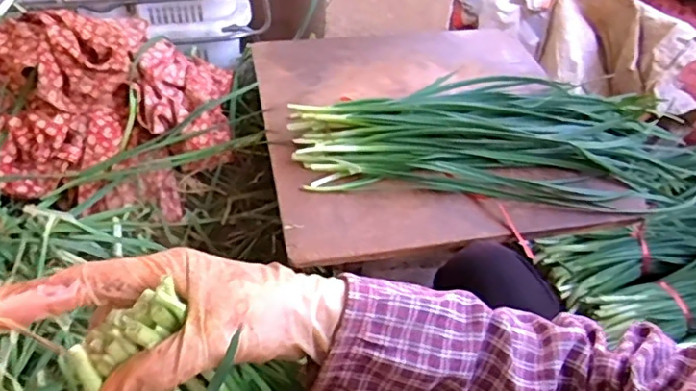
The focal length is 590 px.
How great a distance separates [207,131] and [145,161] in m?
0.090

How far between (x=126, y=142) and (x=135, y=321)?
0.531 m

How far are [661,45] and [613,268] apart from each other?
42.0 centimetres

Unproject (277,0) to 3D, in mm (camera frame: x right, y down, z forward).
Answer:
(-173, -478, 1437)

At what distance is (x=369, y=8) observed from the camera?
1084mm

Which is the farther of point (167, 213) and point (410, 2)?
point (410, 2)

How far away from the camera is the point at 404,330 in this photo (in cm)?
33.3

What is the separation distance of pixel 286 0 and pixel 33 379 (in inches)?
43.33

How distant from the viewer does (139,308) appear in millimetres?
279

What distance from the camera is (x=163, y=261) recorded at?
301 mm

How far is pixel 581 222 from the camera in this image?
65.2 cm

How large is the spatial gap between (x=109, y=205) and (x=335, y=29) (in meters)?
0.550

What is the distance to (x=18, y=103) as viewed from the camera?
2.449 ft

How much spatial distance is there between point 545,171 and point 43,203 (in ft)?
2.029

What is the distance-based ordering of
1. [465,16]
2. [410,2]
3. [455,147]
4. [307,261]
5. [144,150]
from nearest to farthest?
[307,261], [455,147], [144,150], [410,2], [465,16]

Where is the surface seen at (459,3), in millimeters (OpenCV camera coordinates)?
(265, -459, 1397)

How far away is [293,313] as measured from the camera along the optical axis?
1.016ft

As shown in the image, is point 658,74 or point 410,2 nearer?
point 658,74

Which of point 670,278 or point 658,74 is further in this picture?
point 658,74

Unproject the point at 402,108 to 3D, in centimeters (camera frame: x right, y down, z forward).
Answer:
(6.5, -10.4, 69.8)

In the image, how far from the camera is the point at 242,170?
2.646 feet

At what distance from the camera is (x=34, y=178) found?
2.417ft

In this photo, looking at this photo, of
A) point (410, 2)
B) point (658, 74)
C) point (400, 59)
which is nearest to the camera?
point (400, 59)
